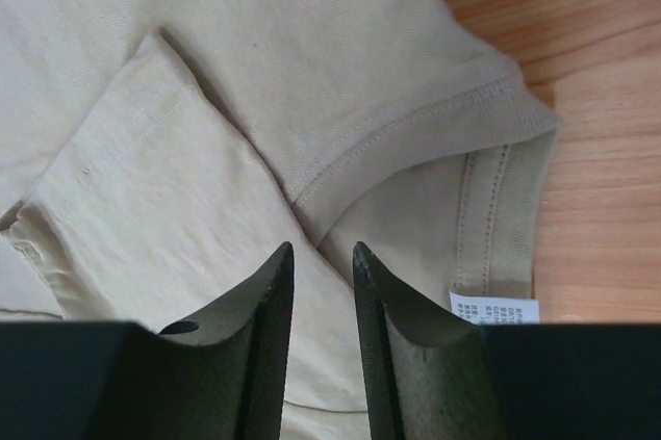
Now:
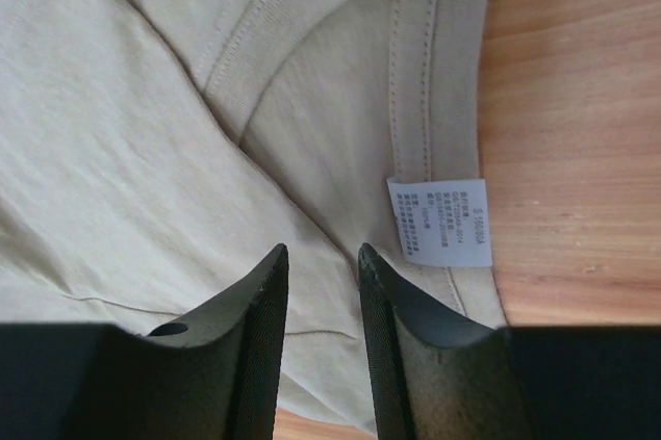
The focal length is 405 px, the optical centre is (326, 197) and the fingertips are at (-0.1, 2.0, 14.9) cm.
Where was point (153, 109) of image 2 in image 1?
[244, 212]
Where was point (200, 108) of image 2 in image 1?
[288, 217]
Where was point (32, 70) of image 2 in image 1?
[142, 172]
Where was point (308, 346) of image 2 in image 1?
[358, 425]
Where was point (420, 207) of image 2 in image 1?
[478, 316]
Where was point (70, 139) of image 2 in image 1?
[159, 226]
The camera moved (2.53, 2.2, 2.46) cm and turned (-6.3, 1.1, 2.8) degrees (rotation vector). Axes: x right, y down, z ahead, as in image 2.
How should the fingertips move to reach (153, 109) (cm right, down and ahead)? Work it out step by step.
Match in image 1: (244, 212)
Lens distortion: small
Corrected for the turn = (244, 212) rotated by (6.3, -1.1, -2.8) degrees = (235, 172)
Shift in x = 235 - 153 = 82 px
Pixels from centre = 235 - 326 = -91 px
Depth = (focal length · move right - pixels from centre · move ahead) / shift = (405 · 2.53 - (-91) · 2.46) / 82 = (1024.65 - (-223.86)) / 82 = 1248.51 / 82 = 15.2 cm
Right of the camera = (x - centre x) · depth / focal length = (153 - 326) · 15.2 / 405 = -6.5 cm
Down from the camera = (y - centre y) · depth / focal length = (109 - 197) · 15.2 / 405 = -3.3 cm
Offset = (right, down, depth) - fingertips = (-6.5, -3.3, 15.2) - (-0.1, 2.0, 14.9) = (-6.4, -5.3, 0.3) cm
Between the fingers? no
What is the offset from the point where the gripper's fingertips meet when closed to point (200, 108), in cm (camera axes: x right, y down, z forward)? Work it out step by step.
Match in image 1: (288, 217)
Lens distortion: small
Corrected for the turn = (288, 217) rotated by (6.3, -1.1, -2.8) degrees = (280, 174)
Shift in x = 280 - 200 = 80 px
Pixels from centre = 280 - 326 = -46 px
Depth = (focal length · move right - pixels from centre · move ahead) / shift = (405 · 2.53 - (-46) · 2.46) / 80 = (1024.65 - (-113.16)) / 80 = 1137.81 / 80 = 14.2 cm
Right of the camera = (x - centre x) · depth / focal length = (200 - 326) · 14.2 / 405 = -4.4 cm
Down from the camera = (y - centre y) · depth / focal length = (108 - 197) · 14.2 / 405 = -3.1 cm
Offset = (right, down, depth) - fingertips = (-4.4, -3.1, 14.2) - (-0.1, 2.0, 14.9) = (-4.3, -5.1, -0.7) cm
Between the fingers? no
